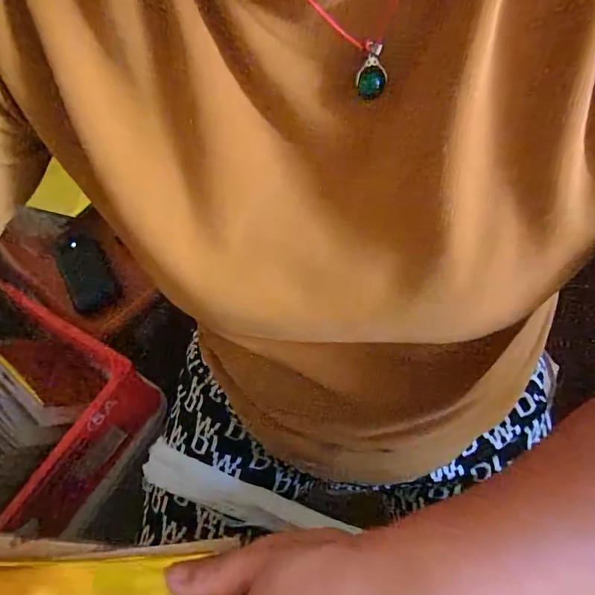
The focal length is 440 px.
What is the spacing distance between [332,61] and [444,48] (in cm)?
3.9

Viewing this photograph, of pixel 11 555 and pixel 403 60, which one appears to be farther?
pixel 11 555

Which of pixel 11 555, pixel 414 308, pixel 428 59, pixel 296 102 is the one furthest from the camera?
pixel 11 555

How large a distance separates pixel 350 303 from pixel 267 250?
47 millimetres

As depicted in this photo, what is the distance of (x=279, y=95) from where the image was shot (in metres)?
0.17

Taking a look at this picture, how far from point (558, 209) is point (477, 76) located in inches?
2.35

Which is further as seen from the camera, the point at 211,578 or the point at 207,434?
the point at 207,434

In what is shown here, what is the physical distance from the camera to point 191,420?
48.8 centimetres

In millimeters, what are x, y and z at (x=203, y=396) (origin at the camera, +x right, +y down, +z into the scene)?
(-103, 108, 487)

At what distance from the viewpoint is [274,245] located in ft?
0.68

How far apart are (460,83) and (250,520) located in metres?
0.46

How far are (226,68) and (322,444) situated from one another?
0.943 ft

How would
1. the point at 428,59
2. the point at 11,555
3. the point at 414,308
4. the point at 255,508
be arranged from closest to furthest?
the point at 428,59 < the point at 414,308 < the point at 11,555 < the point at 255,508

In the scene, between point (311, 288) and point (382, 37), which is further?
point (311, 288)

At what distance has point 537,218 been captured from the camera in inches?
6.80

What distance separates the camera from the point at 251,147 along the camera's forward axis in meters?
0.19

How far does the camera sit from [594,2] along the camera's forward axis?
5.18 inches

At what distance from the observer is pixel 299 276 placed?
0.21 meters

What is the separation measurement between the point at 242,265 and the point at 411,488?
1.124ft

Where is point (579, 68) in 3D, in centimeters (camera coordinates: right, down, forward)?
(9.0, -7.3, 14.1)

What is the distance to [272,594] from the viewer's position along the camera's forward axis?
0.675 feet

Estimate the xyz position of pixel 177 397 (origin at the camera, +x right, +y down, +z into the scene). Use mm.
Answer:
(-142, 117, 522)

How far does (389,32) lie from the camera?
15.3 cm
